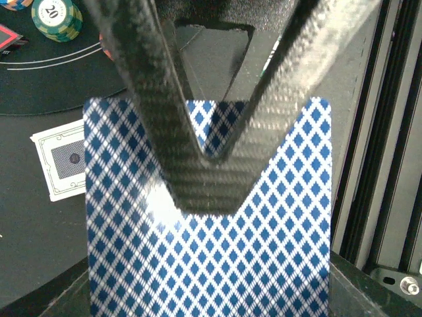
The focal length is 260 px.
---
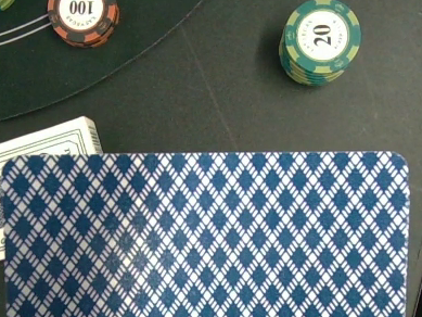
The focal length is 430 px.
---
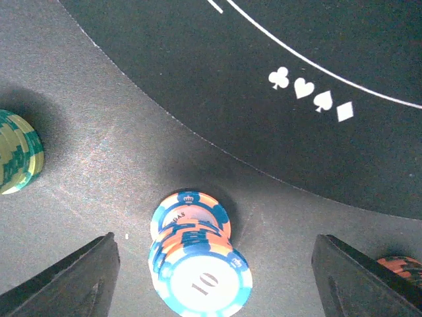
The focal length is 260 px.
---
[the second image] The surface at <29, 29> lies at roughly 265 mm from the camera.
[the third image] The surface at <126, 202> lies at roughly 129 mm from the camera.
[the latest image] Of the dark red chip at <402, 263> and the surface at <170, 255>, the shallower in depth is the surface at <170, 255>.
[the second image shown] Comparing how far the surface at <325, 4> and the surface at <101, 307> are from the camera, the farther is the surface at <325, 4>.
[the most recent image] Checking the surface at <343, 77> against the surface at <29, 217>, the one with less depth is the surface at <343, 77>.
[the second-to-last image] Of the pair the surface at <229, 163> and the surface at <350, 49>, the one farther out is the surface at <350, 49>.
